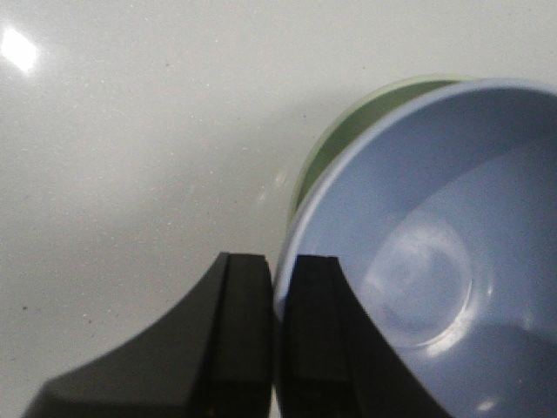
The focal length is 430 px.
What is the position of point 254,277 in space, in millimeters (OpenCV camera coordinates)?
(-6, 21, 104)

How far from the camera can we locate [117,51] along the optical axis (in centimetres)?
22.5

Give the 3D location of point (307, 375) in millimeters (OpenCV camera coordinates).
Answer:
(5, 31, 73)

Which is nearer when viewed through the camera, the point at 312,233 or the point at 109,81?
the point at 312,233

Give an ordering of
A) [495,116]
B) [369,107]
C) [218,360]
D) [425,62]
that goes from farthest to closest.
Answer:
[425,62] → [369,107] → [495,116] → [218,360]

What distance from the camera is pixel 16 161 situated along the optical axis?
0.218 m

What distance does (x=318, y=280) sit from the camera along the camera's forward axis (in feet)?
0.335

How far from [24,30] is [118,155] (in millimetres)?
79

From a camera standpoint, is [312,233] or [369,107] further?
[369,107]

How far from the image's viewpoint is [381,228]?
164mm

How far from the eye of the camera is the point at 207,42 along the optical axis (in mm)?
231

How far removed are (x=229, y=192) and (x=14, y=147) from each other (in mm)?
110

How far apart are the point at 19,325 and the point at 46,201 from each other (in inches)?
2.48

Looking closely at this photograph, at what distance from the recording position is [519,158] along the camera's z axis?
0.504ft

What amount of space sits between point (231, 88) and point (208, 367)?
180 mm

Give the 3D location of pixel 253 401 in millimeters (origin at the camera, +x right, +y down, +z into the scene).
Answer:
(-4, 36, 73)

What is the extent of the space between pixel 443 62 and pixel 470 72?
0.017 m

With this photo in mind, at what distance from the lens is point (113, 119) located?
0.224 metres

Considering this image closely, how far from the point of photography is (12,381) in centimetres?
21.4

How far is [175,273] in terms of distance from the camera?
0.225 m

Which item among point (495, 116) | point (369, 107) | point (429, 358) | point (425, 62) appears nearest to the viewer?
point (495, 116)

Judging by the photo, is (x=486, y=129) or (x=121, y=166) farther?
(x=121, y=166)

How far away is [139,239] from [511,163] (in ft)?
0.572
